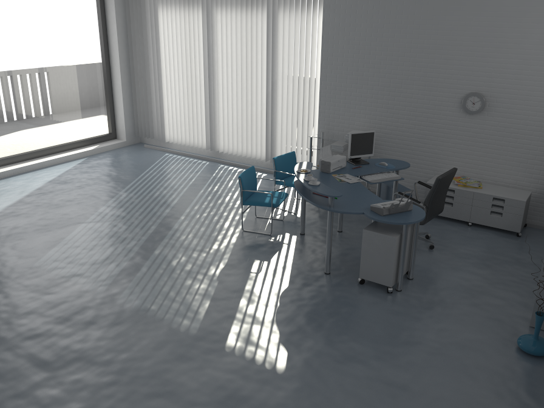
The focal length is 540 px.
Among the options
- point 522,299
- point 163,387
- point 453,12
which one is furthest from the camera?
point 453,12

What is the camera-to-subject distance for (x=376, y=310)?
5.01 metres

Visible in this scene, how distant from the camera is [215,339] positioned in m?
4.55

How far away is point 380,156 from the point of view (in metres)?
7.88

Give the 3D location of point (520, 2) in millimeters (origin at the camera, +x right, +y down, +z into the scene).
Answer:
(2932, -2373, 6338)

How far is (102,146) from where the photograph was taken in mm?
10160

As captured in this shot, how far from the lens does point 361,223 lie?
7.02 m

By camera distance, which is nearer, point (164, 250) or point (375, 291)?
point (375, 291)

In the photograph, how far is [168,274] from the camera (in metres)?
5.62

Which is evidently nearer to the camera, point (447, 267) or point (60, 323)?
point (60, 323)

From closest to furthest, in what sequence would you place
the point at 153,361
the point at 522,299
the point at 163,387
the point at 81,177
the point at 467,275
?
the point at 163,387, the point at 153,361, the point at 522,299, the point at 467,275, the point at 81,177

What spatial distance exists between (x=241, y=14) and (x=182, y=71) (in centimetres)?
162

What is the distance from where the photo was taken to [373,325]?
477cm

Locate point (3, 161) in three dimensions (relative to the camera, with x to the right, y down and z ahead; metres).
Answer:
(-4.39, -0.70, 8.84)

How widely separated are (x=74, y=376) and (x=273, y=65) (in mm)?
5870

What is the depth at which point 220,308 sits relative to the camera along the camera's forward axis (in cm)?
500

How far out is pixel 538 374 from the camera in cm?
415

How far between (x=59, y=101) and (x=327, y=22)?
4975 mm

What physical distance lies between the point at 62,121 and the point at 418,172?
628 cm

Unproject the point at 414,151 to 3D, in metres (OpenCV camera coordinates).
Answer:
(2.01, -0.74, 7.57)

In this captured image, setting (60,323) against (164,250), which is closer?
(60,323)

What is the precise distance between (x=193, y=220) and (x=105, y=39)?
16.1 ft

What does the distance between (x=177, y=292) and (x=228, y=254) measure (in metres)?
0.98
